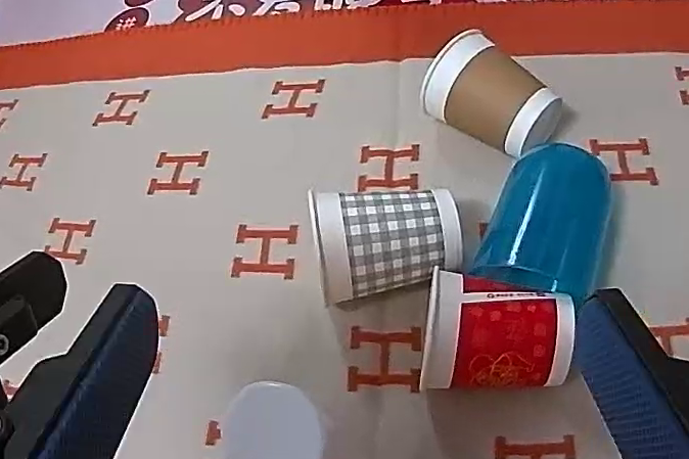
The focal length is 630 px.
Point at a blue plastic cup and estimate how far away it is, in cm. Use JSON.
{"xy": [552, 218], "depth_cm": 36.0}
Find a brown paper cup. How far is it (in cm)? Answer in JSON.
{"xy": [478, 88], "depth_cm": 44.8}
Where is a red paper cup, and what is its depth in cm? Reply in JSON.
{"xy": [490, 332], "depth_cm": 31.7}
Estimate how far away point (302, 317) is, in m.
0.410
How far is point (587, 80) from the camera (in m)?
0.513
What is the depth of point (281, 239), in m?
0.456
